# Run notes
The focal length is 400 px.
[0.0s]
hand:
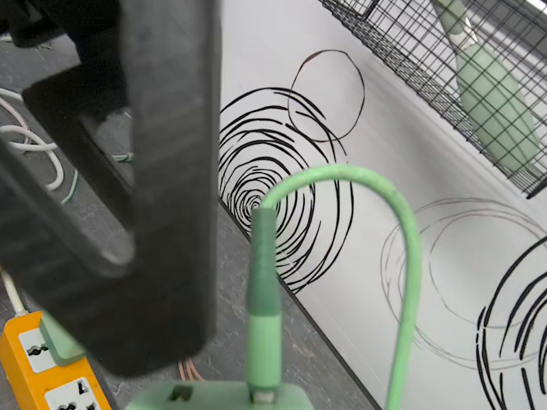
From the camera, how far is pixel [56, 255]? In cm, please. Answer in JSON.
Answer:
{"value_cm": 4.8}
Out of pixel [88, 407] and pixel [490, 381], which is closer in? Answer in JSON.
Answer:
{"value": "pixel [88, 407]"}
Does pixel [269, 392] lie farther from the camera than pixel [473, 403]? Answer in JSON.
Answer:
{"value": false}
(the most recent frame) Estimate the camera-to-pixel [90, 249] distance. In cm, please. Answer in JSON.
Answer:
{"value_cm": 5.1}
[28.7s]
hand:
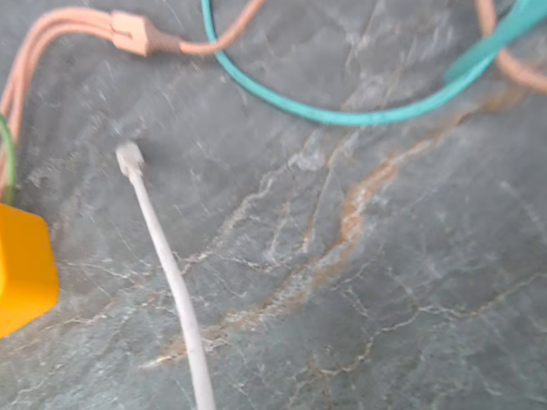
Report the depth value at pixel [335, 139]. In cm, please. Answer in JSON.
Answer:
{"value_cm": 15.8}
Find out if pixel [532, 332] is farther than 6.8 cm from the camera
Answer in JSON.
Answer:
{"value": true}
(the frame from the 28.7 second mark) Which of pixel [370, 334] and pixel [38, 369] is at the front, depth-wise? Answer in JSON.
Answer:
{"value": "pixel [370, 334]"}
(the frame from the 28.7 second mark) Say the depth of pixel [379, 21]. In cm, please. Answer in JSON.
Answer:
{"value_cm": 16.7}
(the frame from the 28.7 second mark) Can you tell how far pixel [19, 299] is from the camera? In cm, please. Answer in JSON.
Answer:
{"value_cm": 15.4}
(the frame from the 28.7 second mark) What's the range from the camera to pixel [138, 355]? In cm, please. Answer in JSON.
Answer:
{"value_cm": 15.4}
